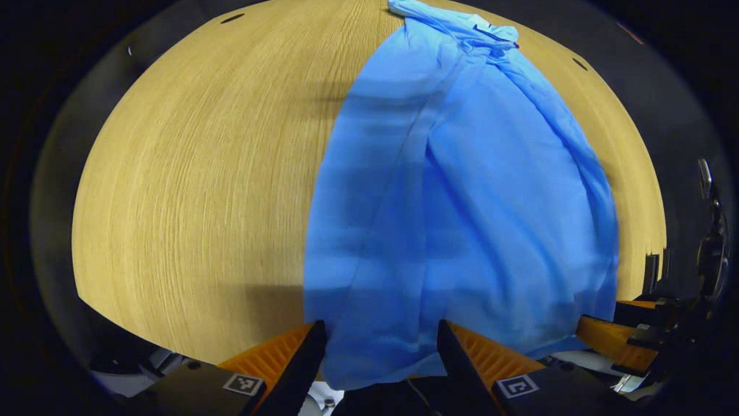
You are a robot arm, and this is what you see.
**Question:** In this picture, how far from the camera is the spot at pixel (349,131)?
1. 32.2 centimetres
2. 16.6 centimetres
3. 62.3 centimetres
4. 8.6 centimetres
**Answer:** 2.

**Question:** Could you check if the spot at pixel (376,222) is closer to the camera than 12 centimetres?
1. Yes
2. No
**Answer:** 2.

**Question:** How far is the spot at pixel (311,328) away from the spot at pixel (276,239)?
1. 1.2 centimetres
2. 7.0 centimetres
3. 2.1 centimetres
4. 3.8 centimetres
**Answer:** 2.

